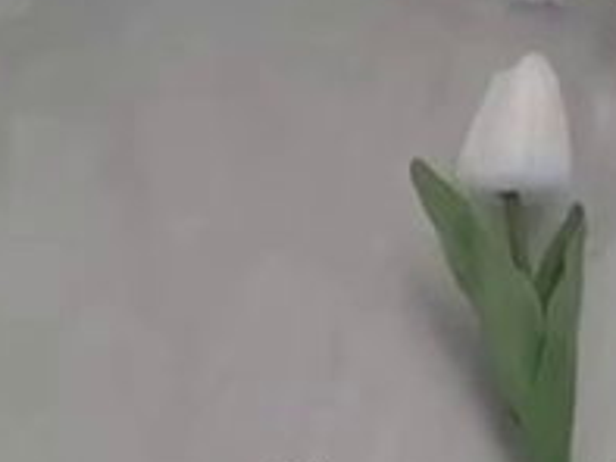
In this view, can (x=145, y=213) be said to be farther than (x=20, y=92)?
No

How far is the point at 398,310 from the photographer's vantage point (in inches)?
11.03

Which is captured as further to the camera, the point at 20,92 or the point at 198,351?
the point at 20,92

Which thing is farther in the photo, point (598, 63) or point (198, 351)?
point (598, 63)

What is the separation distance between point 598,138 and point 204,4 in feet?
0.484

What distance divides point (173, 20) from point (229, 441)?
0.171 metres

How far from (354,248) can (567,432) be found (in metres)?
0.085

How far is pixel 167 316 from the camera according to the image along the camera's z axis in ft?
0.935

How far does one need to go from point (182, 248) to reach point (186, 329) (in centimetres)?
2.9

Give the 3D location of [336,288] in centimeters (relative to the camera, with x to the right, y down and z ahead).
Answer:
(0.8, 1.7, 28.7)

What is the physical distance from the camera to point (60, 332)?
0.933 ft

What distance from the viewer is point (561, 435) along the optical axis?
0.242 meters

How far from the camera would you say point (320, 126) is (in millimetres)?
328

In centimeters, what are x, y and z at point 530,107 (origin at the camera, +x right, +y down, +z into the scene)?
(6.2, -3.4, 28.2)

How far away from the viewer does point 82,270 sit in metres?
0.298

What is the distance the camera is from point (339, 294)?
0.285 m

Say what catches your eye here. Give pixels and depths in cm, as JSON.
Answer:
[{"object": "white tulip", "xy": [517, 132], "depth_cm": 27.9}]

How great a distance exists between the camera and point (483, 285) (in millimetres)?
262
